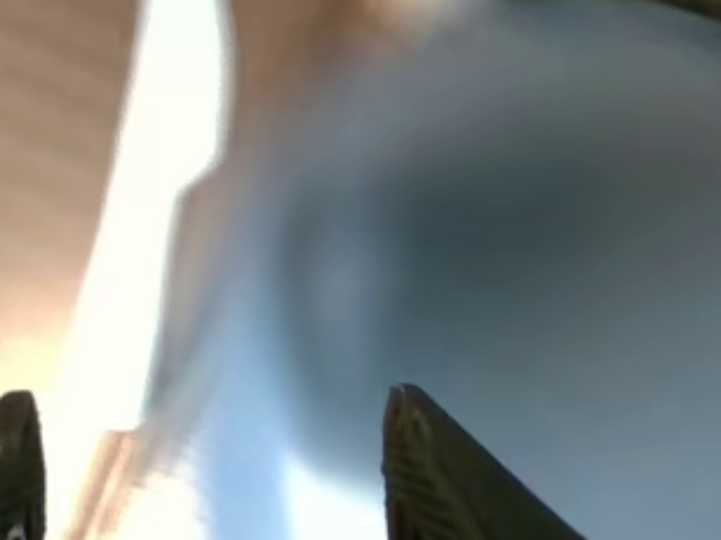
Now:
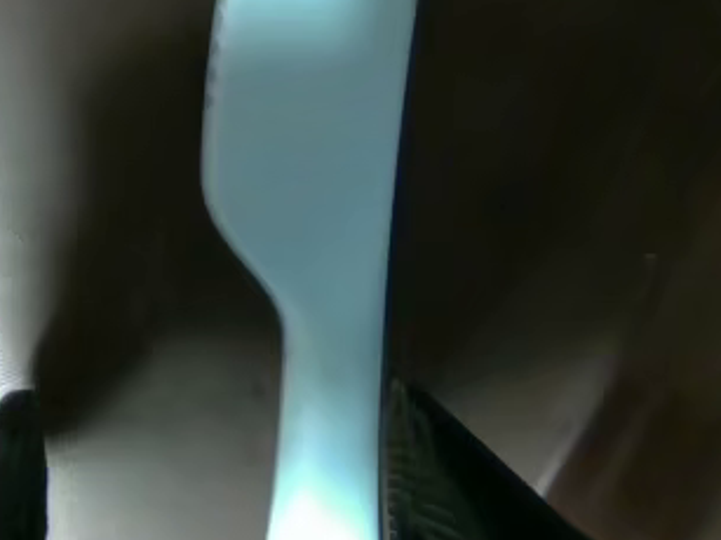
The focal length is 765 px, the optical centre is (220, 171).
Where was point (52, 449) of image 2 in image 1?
on the gripper
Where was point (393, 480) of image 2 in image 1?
on the gripper
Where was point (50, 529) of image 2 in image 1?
on the gripper
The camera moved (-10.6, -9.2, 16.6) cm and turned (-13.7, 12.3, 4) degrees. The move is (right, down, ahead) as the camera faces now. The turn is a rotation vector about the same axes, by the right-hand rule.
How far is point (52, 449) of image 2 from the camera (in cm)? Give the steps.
Match in image 1: it moves with the camera, so can't triangulate
Estimated depth ≈ 8.0 cm
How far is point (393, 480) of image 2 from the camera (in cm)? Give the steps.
Match in image 1: it moves with the camera, so can't triangulate
Estimated depth ≈ 7.5 cm
